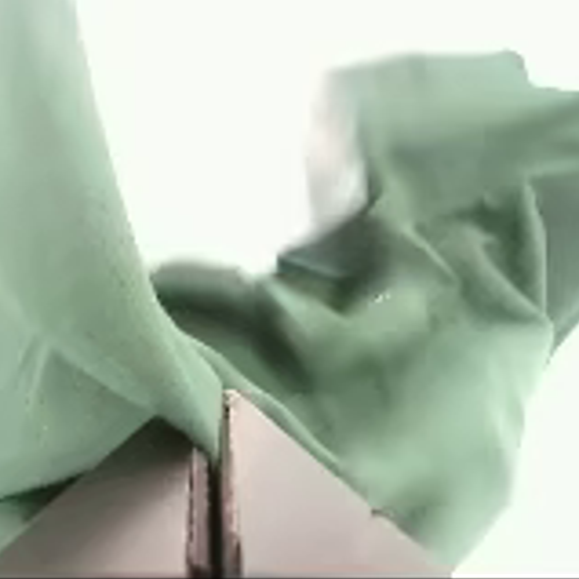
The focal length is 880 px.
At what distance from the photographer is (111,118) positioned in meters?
0.413

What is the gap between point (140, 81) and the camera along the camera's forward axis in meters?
0.424

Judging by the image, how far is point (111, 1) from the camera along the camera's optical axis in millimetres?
419

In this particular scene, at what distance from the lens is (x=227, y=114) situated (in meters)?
0.450

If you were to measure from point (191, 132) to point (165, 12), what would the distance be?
0.061 m

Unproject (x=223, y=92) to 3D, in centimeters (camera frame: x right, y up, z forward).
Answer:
(-3.4, 10.2, 45.0)

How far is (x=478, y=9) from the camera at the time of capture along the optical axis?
563mm

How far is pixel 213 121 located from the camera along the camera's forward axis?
445mm

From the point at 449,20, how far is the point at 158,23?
20.3 cm

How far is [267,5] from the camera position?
1.543ft

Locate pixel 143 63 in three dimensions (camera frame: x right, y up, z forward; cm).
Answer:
(-7.2, 11.1, 42.6)

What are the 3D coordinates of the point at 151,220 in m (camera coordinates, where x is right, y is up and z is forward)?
(-0.066, 0.033, 0.417)

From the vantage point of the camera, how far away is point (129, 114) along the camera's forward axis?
41.9 centimetres

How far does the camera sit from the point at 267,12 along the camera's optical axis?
470 mm
